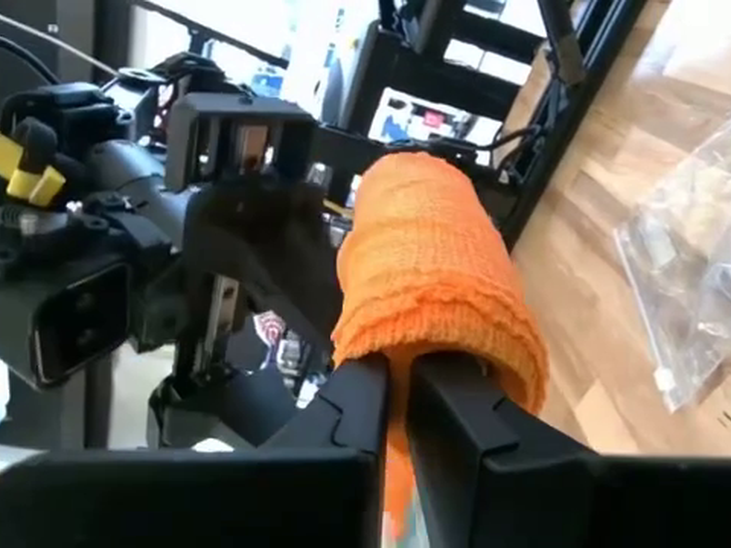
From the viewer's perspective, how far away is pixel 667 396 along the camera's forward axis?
34.5cm

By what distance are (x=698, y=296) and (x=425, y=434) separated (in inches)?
13.24

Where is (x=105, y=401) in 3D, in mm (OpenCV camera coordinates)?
(-2222, 1088, 4093)

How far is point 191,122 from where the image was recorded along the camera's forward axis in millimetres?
162

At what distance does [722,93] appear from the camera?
36.1 centimetres

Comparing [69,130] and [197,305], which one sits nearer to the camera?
[197,305]

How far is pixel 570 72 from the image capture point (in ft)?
1.63

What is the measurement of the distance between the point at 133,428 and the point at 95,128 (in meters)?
4.59

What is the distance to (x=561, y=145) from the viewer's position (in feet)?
1.76

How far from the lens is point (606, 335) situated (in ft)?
1.37

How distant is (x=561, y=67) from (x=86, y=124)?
0.43 m

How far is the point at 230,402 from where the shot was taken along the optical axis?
230mm

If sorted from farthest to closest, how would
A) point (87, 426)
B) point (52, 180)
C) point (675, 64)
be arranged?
point (87, 426), point (675, 64), point (52, 180)

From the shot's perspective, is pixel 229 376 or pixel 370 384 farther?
pixel 229 376

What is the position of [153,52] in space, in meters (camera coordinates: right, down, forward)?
(-1.232, -1.282, 2.799)

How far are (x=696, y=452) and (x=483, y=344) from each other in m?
0.31

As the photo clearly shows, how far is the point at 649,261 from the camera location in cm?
39.1

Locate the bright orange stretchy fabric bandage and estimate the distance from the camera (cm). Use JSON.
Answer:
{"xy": [433, 265], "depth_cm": 10.4}
